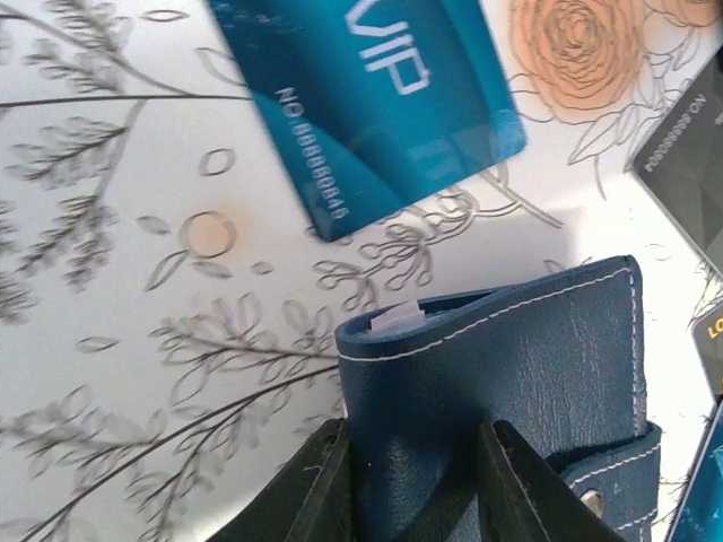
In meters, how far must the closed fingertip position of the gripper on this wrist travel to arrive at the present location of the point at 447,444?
0.011

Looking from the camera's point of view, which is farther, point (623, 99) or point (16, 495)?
point (623, 99)

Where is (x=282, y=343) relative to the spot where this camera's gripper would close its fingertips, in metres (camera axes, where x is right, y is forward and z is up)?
(-0.027, 0.008, 0.019)

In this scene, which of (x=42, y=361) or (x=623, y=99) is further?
(x=623, y=99)

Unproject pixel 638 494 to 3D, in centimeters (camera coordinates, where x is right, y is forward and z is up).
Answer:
(6.4, 10.6, -5.1)

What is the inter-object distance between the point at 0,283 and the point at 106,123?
0.033 m

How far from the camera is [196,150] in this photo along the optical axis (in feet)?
0.307

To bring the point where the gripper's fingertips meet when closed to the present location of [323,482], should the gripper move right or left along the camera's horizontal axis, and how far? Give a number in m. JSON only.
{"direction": "left", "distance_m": 0.017}

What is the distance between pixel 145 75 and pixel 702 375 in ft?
0.526

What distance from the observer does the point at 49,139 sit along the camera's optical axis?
0.288 ft

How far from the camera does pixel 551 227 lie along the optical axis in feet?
0.378

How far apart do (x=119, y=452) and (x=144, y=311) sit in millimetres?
27

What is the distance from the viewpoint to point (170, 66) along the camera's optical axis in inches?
3.57

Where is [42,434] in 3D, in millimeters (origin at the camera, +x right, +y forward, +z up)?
(-57, 93, -29)

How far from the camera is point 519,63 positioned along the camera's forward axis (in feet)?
0.354

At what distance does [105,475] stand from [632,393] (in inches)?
4.32

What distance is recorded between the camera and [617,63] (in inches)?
4.50

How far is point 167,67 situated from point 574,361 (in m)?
0.096

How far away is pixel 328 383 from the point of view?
0.106 metres

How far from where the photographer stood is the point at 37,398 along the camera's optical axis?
9.2 cm

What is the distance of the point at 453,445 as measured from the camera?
85 mm

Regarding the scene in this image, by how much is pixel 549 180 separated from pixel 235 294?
0.249 feet

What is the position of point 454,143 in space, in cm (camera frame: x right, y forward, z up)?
(2.1, 10.6, 2.8)

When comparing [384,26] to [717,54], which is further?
[717,54]

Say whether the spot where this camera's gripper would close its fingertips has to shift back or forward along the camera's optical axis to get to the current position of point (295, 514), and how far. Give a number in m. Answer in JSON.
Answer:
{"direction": "back", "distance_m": 0.034}
